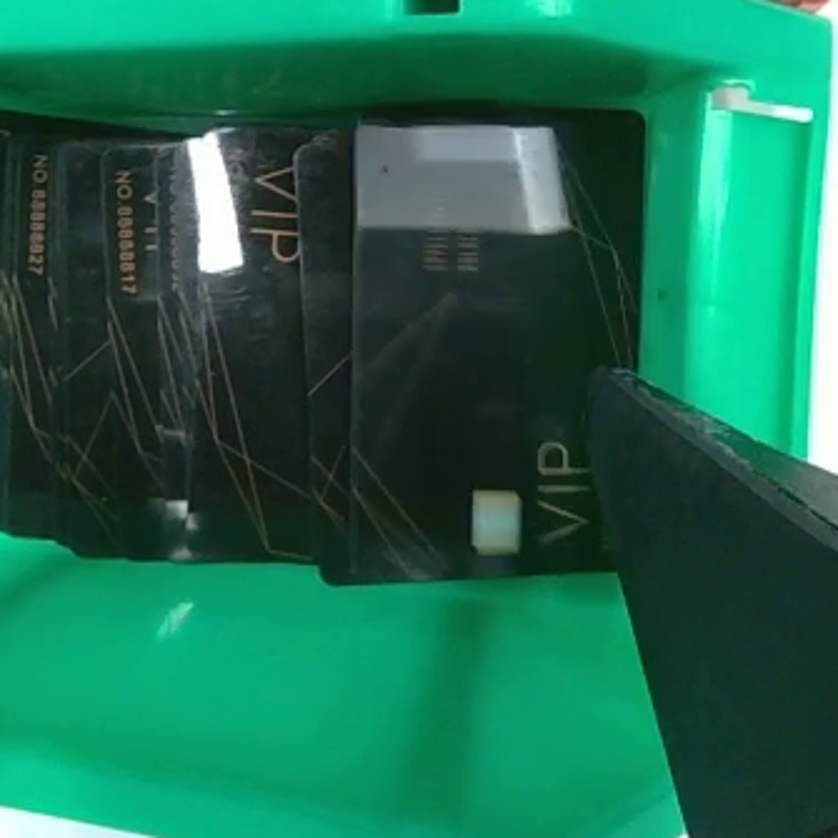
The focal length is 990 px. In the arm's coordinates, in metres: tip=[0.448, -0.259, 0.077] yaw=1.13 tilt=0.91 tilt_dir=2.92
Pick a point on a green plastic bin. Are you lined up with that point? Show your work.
Green plastic bin: at (238, 709)
Going straight down, the gripper lands at: (353, 368)
Gap right in the image ≈ -0.010 m
Gap up in the image ≈ -0.051 m
Image right, in the arm's axes = (cos(yaw), sin(yaw)) = (cos(1.13), sin(1.13)) = (0.427, 0.904)
Image up, in the arm's axes = (-sin(yaw), cos(yaw)) = (-0.904, 0.427)
Move = gap right × image right + gap up × image up = -0.010 × (0.427, 0.904) + (-0.051) × (-0.904, 0.427) = (0.042, -0.031) m
New position = tip + move = (0.448, -0.259) + (0.042, -0.031) = (0.490, -0.290) m
Distance to move = √(0.042² + (-0.031)²) = 0.052 m
Lined up (within 0.02 m)? 0.052 ≥ 0.02, so no
